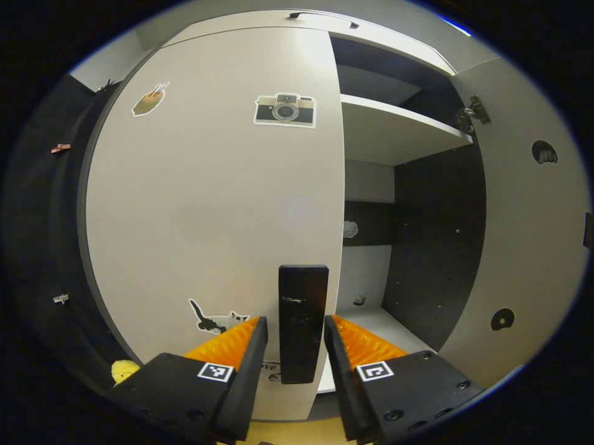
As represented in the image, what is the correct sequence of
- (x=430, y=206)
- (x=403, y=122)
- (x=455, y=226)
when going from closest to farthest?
(x=403, y=122)
(x=455, y=226)
(x=430, y=206)

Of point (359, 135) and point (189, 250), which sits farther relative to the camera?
point (359, 135)

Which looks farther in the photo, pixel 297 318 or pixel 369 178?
pixel 369 178

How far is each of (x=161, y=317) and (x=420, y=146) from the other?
459 mm

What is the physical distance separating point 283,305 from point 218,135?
5.81 inches

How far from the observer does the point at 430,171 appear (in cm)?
31.5

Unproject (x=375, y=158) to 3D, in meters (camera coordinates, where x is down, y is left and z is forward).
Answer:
(-0.163, -0.177, 0.398)

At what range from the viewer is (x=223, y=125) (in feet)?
0.437

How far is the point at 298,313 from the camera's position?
114 mm

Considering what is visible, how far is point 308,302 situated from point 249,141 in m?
0.136

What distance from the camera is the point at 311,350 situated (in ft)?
0.394

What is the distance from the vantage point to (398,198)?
44.3 centimetres

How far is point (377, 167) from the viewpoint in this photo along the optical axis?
448mm

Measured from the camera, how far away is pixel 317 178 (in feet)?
0.472

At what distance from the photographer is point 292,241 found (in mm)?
145

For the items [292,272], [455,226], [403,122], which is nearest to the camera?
[292,272]

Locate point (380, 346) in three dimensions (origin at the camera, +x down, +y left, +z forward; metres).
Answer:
(0.080, -0.048, 0.085)

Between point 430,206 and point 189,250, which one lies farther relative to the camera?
point 430,206

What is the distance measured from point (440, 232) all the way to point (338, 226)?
0.920 ft

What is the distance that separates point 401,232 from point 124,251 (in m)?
0.511

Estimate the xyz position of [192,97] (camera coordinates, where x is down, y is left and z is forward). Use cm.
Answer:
(-12.9, 9.4, 12.7)

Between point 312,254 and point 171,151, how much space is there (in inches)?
5.89

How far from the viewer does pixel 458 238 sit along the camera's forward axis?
9.86 inches
